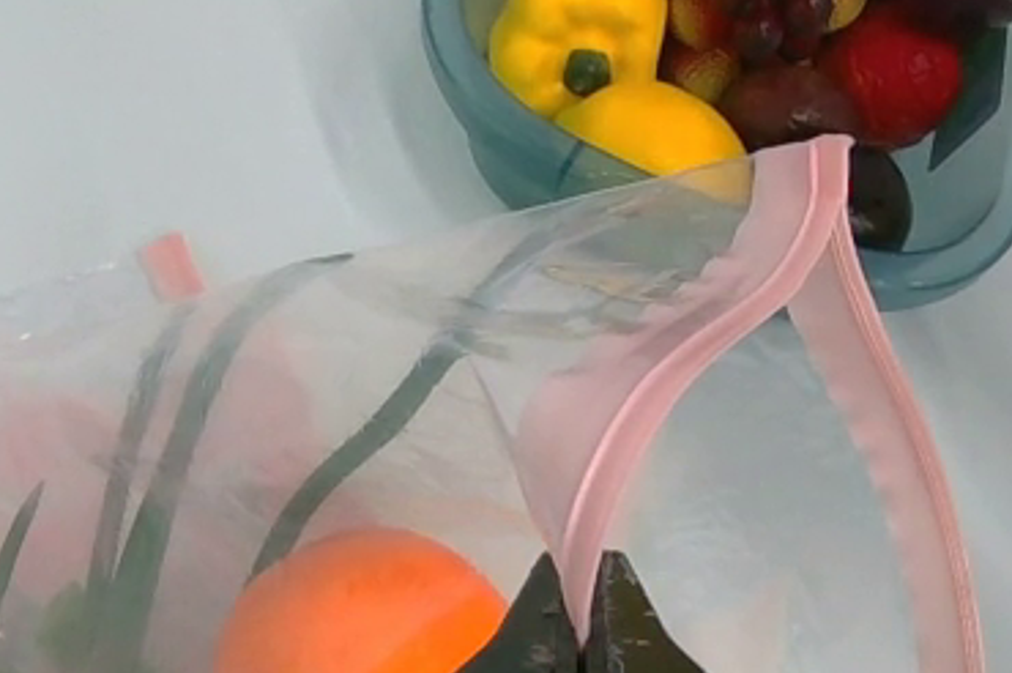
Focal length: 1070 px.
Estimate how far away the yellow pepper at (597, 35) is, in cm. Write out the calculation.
True size ≈ 6.4 cm
Edges: (506, 3), (658, 57)
Size in pixels = √((658 - 506)² + (57 - 3)²) = 161 px
Depth = focal length · true size / size in pixels = 1070 · 6.4 / 161 = 42.5 cm
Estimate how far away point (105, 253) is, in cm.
39.2
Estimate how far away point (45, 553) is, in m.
0.34
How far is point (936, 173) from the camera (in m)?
0.47
